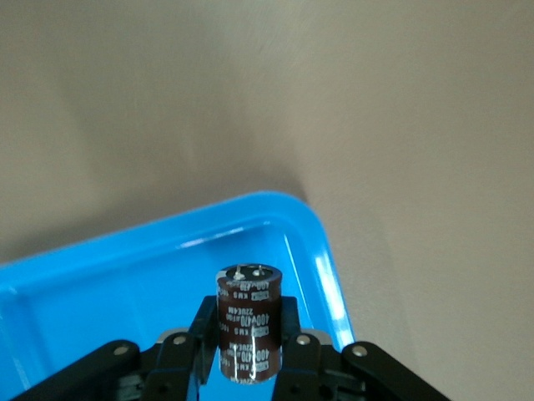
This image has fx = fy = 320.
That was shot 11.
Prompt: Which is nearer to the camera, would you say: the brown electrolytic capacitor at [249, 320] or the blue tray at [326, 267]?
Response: the brown electrolytic capacitor

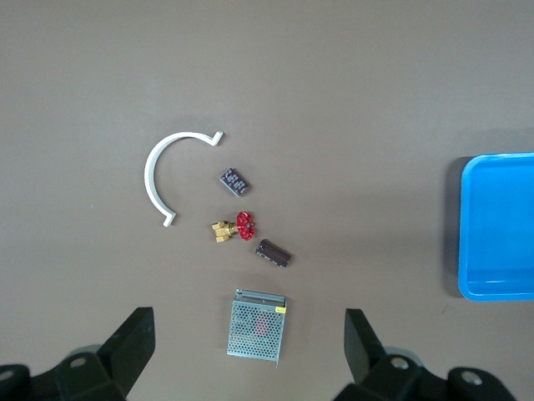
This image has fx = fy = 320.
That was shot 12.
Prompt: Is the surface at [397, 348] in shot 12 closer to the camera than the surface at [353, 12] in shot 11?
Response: no

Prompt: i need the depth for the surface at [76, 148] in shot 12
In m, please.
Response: 0.602 m

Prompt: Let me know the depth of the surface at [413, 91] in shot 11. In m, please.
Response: 0.211 m

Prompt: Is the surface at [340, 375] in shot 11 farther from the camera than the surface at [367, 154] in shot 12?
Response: no

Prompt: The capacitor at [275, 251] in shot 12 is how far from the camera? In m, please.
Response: 0.595 m

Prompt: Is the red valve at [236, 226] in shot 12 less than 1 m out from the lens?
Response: yes

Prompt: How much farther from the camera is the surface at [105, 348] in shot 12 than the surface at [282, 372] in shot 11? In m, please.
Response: 0.024 m

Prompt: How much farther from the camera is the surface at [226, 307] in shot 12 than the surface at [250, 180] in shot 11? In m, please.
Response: 0.415 m

